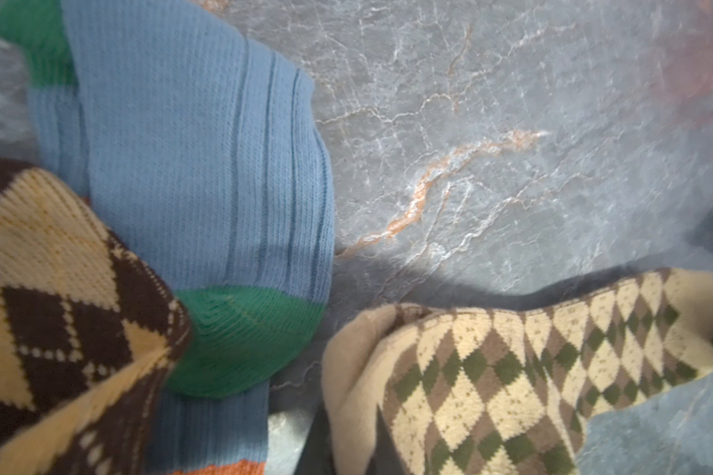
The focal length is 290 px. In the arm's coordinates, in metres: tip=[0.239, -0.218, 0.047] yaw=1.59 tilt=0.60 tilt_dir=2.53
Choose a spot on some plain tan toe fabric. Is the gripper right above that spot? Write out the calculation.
Plain tan toe fabric: at (346, 455)
Where the gripper would land: (312, 378)
Gap right in the picture ≈ -0.008 m, after correcting for the viewing angle (in raw pixels, the point is right of the landing spot)
Gap up in the picture ≈ 0.004 m
Picture right, in the arm's axes = (cos(yaw), sin(yaw)) = (cos(1.59), sin(1.59)) = (-0.019, 1.000)
Picture up, in the arm's axes = (-sin(yaw), cos(yaw)) = (-1.000, -0.019)
Move = gap right × picture right + gap up × picture up = -0.008 × (-0.019, 1.000) + 0.004 × (-1.000, -0.019) = (-0.004, -0.008) m
Goal = tip + move = (0.239, -0.218) + (-0.004, -0.008) = (0.235, -0.226) m
Length of the move = √((-0.004)² + (-0.008)²) = 0.009 m
Lined up (within 0.02 m)? 0.009 < 0.02, so yes
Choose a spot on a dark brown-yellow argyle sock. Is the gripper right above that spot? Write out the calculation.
Dark brown-yellow argyle sock: at (35, 290)
Where the gripper would land: (312, 378)
Gap right in the picture ≈ -0.086 m
Gap up in the picture ≈ 0.041 m
Picture right, in the arm's axes = (cos(yaw), sin(yaw)) = (cos(1.59), sin(1.59)) = (-0.019, 1.000)
Picture up, in the arm's axes = (-sin(yaw), cos(yaw)) = (-1.000, -0.019)
Move = gap right × picture right + gap up × picture up = -0.086 × (-0.019, 1.000) + 0.041 × (-1.000, -0.019) = (-0.039, -0.087) m
Goal = tip + move = (0.239, -0.218) + (-0.039, -0.087) = (0.200, -0.305) m
Length of the move = √((-0.039)² + (-0.087)²) = 0.095 m
Lined up (within 0.02 m)? 0.095 ≥ 0.02, so no
